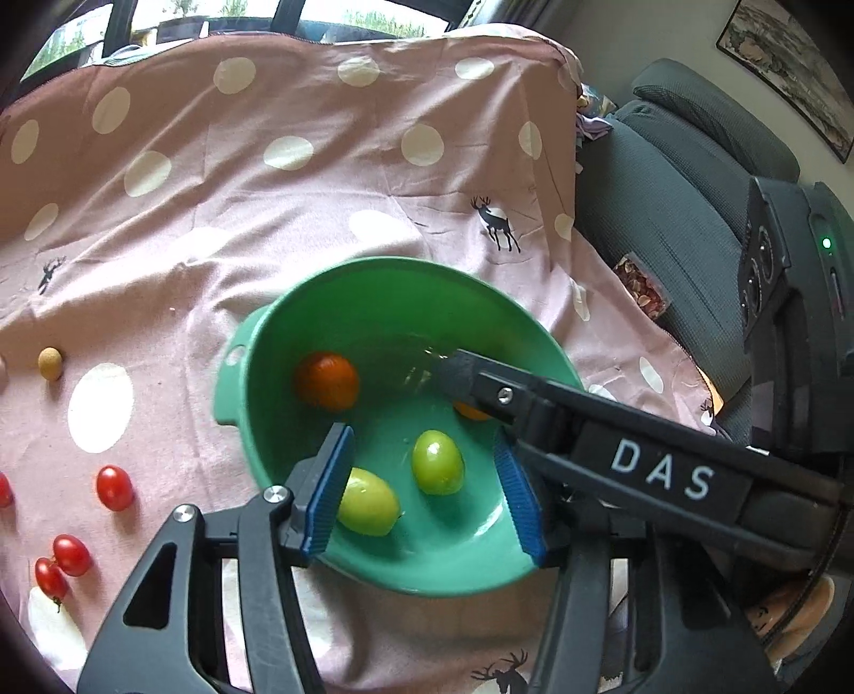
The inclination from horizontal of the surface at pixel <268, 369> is 75°.
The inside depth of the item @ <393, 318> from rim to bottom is 73 mm.
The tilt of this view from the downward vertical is 43°.
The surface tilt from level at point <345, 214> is 0°.
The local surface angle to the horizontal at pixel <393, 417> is 4°.
